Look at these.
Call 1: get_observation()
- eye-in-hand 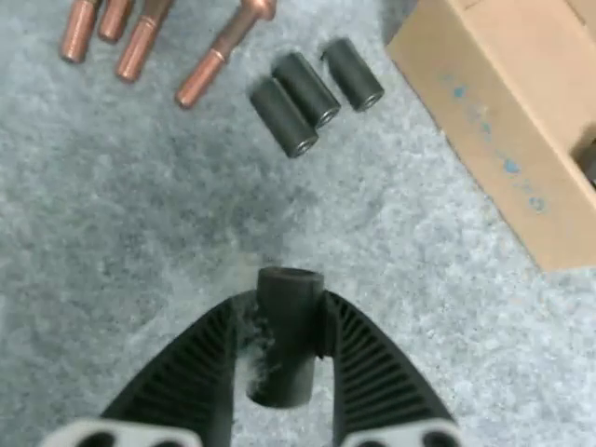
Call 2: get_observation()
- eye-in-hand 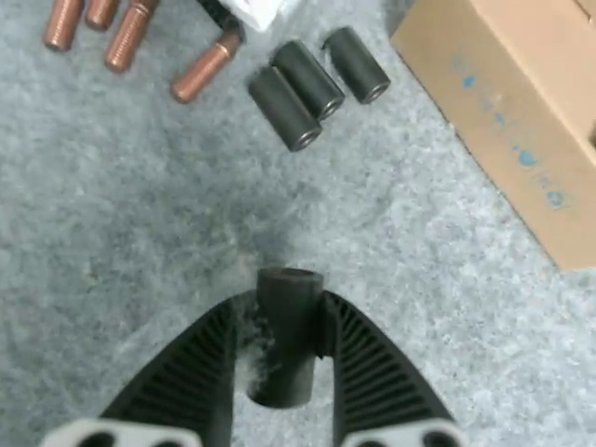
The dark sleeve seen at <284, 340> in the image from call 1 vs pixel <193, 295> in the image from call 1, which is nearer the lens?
The dark sleeve seen at <284, 340> in the image from call 1.
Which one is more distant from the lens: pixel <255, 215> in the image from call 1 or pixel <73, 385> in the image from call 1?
Pixel <255, 215> in the image from call 1.
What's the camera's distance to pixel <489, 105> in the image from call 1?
20.1 centimeters.
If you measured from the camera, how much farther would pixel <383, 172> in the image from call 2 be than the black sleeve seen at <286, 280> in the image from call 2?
9.5 centimeters.
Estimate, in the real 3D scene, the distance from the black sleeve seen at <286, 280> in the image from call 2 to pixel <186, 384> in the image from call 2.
3.4 centimeters.
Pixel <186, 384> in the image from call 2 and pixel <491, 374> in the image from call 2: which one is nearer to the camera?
Pixel <186, 384> in the image from call 2.
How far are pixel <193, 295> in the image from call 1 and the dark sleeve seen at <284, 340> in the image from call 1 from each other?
8.4 centimeters.
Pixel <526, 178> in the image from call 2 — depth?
20.3 centimeters.
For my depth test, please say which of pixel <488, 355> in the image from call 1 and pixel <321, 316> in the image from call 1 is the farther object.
Pixel <488, 355> in the image from call 1.
